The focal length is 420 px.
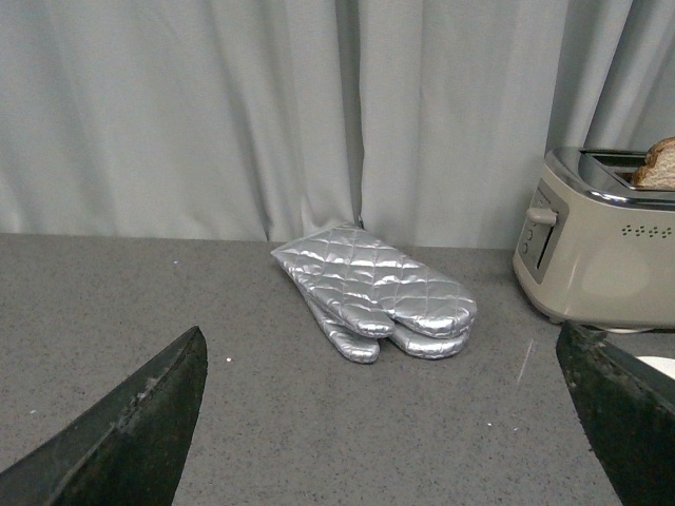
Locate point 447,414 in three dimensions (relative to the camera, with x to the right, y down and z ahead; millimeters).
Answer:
(110, 155, 419)

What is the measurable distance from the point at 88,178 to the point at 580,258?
0.693 m

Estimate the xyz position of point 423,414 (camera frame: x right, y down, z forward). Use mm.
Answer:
(86, 155, 418)

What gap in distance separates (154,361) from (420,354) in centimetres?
42.6

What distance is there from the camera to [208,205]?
0.660 m

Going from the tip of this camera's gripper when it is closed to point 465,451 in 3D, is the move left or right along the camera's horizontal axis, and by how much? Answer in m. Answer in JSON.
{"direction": "right", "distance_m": 0.108}

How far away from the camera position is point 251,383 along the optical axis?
1.462 ft

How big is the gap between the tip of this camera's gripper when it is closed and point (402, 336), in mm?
397

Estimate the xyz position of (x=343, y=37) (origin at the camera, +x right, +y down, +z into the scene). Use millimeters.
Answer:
(8, -282, 532)

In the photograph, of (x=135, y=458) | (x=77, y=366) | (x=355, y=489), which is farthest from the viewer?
(x=77, y=366)

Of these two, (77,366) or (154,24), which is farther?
(154,24)

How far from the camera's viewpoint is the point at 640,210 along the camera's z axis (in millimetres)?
428

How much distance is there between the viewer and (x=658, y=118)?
58.7cm

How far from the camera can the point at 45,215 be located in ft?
2.232

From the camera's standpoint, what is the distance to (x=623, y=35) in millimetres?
533

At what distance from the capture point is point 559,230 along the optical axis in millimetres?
486

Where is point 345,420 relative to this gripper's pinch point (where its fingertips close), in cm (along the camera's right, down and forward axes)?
(-0.2, 13.9, 30.9)

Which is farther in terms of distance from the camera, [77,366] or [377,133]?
[377,133]

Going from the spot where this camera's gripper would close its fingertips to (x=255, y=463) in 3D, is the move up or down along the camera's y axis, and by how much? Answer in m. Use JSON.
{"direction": "down", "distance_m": 0.162}

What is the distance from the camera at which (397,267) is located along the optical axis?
57.7 cm

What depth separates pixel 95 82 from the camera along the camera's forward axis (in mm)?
562

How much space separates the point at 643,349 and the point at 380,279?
0.329m

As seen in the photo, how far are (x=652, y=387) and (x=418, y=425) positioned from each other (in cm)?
36.2

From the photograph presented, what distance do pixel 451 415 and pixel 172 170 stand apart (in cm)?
50.9

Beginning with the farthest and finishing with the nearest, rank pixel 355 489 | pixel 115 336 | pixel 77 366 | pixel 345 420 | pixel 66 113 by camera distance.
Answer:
pixel 66 113
pixel 115 336
pixel 77 366
pixel 345 420
pixel 355 489

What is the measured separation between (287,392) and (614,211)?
0.391 m

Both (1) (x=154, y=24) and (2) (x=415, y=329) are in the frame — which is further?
(1) (x=154, y=24)
